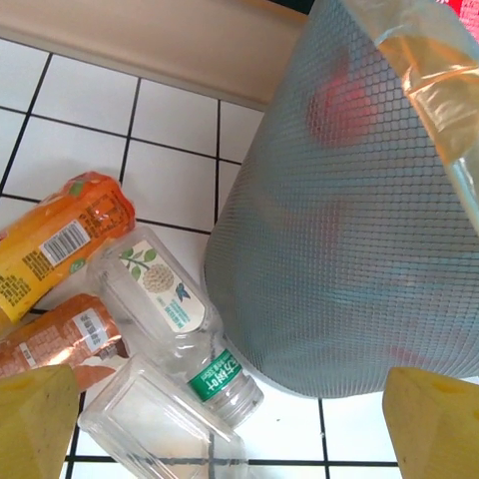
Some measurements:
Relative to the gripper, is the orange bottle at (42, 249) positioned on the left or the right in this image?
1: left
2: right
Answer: 1
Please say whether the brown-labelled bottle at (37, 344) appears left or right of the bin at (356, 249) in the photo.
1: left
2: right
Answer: 1
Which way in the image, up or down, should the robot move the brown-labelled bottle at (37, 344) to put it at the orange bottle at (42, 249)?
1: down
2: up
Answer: 2
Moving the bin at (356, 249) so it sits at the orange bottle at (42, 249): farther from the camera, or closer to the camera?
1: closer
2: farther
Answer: 2
